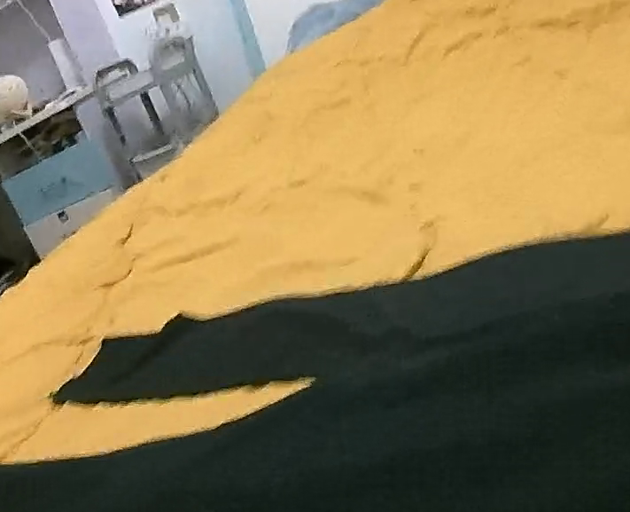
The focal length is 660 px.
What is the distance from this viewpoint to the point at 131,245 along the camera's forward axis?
31.09 inches

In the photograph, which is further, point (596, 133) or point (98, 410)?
point (596, 133)

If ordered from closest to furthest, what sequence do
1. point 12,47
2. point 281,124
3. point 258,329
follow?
point 258,329
point 281,124
point 12,47

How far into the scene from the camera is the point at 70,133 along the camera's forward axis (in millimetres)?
2028

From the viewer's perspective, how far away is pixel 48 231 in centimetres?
209.5

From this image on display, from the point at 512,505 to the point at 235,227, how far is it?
557mm

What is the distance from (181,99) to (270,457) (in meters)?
1.923

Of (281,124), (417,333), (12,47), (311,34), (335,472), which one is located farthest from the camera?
(12,47)

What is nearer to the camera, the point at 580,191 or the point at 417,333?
the point at 417,333

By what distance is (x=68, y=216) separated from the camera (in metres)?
2.064

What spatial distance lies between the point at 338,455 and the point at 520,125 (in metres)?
0.653

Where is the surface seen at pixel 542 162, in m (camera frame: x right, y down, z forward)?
(0.246, -0.108, 0.694)

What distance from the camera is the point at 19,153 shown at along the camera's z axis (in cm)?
205.6

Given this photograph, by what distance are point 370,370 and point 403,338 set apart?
5.4cm

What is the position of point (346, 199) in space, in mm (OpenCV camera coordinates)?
(35, -65, 755)

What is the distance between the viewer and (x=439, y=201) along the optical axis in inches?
26.86

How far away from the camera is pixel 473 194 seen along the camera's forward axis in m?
0.670

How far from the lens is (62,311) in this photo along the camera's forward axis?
0.682 meters

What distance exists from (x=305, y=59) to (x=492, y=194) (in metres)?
0.908

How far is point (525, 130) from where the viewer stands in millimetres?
814

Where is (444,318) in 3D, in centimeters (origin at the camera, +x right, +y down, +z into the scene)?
(8.7, 4.1, 44.1)

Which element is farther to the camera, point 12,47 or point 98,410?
point 12,47

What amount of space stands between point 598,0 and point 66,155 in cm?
158.8
